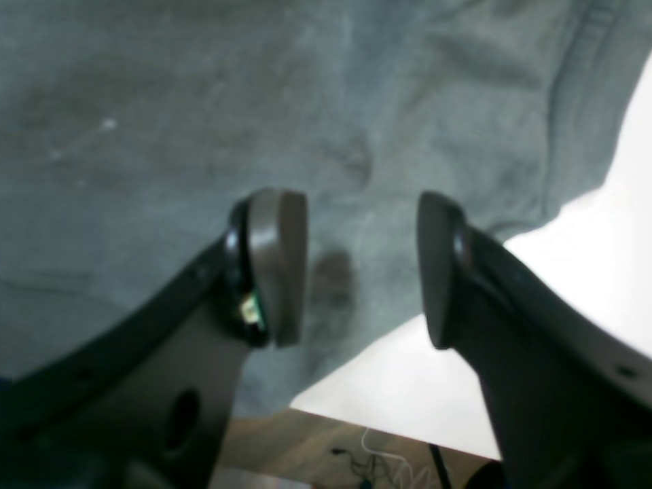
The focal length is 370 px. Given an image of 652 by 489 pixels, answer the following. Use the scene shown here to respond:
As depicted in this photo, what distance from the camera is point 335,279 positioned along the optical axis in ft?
0.442

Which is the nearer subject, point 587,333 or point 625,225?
point 587,333

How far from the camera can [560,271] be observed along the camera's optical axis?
0.530 ft

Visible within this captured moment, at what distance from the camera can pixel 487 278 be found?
0.073m

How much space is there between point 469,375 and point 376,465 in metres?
1.327

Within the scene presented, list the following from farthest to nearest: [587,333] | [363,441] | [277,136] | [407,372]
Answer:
[363,441]
[407,372]
[277,136]
[587,333]

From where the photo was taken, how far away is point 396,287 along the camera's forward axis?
13.6 cm

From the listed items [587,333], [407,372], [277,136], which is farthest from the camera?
[407,372]

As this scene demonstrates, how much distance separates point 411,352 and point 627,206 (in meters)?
0.116

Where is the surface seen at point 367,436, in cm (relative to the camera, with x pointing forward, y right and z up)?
(123.5, 14.0, -64.2)

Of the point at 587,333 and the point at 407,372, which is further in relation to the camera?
the point at 407,372

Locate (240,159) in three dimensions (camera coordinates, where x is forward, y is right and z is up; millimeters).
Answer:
(125, -27, 28)

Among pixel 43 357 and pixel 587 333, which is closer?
pixel 587 333

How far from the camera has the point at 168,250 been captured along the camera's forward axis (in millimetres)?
134

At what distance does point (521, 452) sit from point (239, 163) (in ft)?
0.360

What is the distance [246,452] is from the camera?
1238 mm

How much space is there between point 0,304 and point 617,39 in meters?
0.236

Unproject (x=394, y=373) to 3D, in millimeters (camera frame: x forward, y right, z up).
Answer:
(183, 35, -65)

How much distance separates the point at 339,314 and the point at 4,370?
12.0cm

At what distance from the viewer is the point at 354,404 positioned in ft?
0.625

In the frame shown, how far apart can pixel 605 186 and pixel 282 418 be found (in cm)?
121.0

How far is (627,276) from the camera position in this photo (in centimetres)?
16.4

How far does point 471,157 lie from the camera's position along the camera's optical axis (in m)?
0.124
